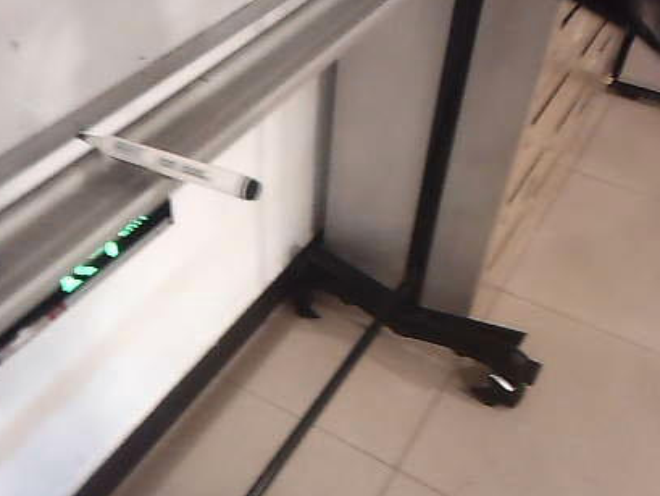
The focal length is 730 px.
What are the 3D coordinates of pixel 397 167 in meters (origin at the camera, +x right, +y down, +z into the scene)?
(0.133, -0.158, 1.452)

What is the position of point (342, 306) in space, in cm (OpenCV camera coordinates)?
(3.1, 14.0, 175.5)

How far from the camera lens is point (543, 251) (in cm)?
194.5

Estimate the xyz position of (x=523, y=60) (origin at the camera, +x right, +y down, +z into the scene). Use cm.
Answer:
(31.6, -30.5, 122.3)

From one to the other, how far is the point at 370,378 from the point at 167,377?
450 millimetres

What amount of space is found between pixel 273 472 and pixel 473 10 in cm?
79.9

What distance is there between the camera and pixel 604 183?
218.4 centimetres

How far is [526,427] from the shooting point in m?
1.519

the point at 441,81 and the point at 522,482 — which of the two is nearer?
the point at 441,81

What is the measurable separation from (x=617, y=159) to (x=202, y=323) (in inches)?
58.00

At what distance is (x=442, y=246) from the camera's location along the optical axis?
1511mm

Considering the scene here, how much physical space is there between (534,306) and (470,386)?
1.049ft

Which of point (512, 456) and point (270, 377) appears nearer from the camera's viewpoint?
point (512, 456)

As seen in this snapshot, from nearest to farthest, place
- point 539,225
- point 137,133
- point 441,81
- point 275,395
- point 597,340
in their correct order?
point 137,133 → point 441,81 → point 275,395 → point 597,340 → point 539,225

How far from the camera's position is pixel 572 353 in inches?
66.25

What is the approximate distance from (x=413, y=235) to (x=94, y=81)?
1.052 m

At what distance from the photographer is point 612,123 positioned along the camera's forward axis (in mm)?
2437

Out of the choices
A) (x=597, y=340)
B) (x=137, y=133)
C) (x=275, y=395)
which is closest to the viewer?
(x=137, y=133)

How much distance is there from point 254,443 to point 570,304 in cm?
85.2

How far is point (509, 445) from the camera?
58.48 inches

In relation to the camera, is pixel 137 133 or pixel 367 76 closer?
pixel 137 133

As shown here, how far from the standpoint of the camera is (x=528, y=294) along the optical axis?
71.41 inches

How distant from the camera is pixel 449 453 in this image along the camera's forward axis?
1.464 metres
